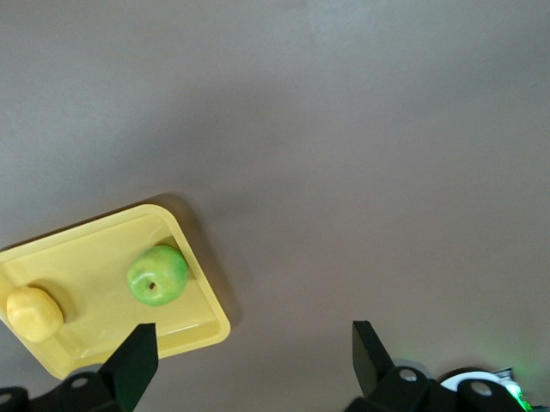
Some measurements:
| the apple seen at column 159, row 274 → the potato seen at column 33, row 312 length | 22.0 cm |
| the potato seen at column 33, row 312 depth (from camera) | 48.9 cm |
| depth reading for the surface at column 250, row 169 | 45.5 cm |
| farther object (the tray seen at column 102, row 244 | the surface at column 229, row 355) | the surface at column 229, row 355 |
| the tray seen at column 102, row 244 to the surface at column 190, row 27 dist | 32.8 cm |
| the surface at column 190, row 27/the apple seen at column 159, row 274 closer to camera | the surface at column 190, row 27 |
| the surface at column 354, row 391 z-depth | 64.7 cm |
